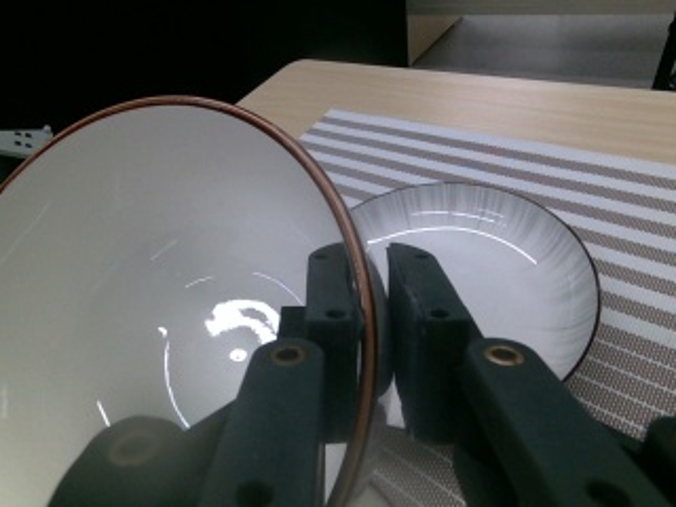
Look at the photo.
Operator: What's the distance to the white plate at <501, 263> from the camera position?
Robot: 30 cm
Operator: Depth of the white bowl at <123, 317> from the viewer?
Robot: 17 cm
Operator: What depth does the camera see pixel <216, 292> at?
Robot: 17 cm
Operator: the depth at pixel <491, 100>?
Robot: 44 cm
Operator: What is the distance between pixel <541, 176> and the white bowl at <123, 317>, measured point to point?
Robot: 31 cm
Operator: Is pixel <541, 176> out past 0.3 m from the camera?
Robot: Yep
